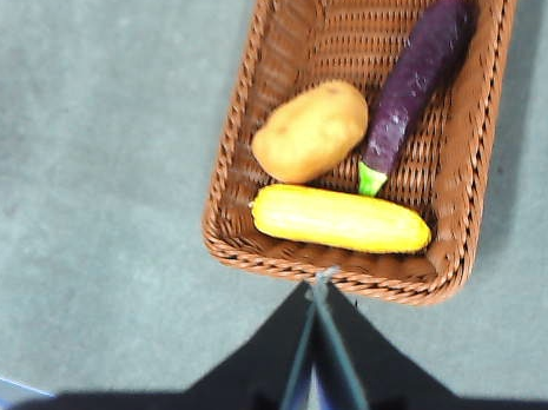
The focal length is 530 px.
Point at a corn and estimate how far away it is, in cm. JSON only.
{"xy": [339, 217], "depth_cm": 38.0}
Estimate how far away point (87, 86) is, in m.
0.529
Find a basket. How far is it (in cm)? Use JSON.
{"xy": [473, 108], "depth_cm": 37.4}
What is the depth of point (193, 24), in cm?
51.3
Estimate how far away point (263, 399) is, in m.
0.067
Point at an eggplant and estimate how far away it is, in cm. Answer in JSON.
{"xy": [418, 85], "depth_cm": 39.6}
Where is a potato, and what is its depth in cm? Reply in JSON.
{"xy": [310, 131], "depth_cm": 38.1}
